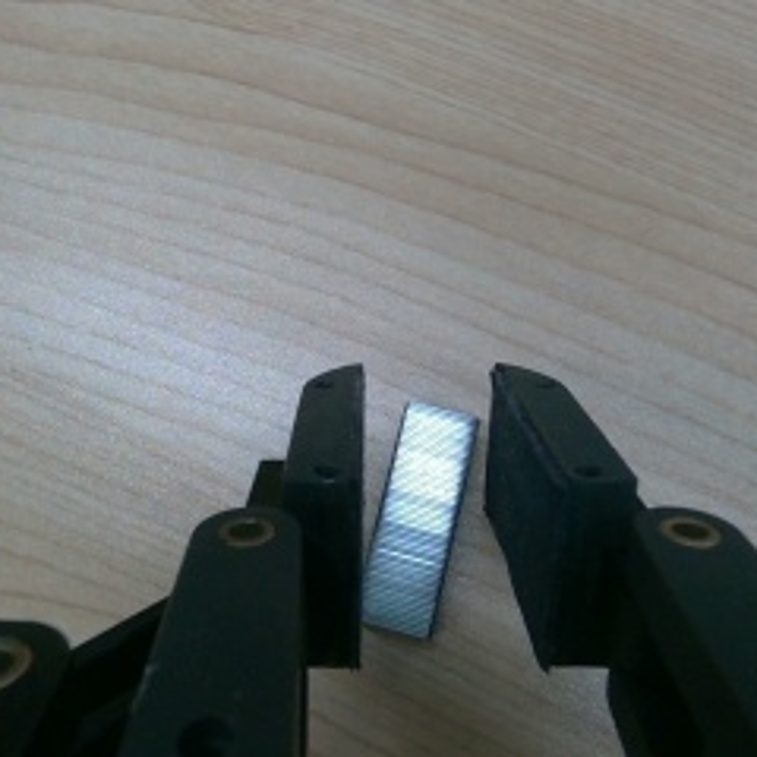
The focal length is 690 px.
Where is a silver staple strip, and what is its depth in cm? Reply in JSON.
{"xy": [433, 449], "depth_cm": 11.0}
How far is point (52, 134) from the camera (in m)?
0.14
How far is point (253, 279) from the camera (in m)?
0.13
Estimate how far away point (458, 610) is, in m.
0.11
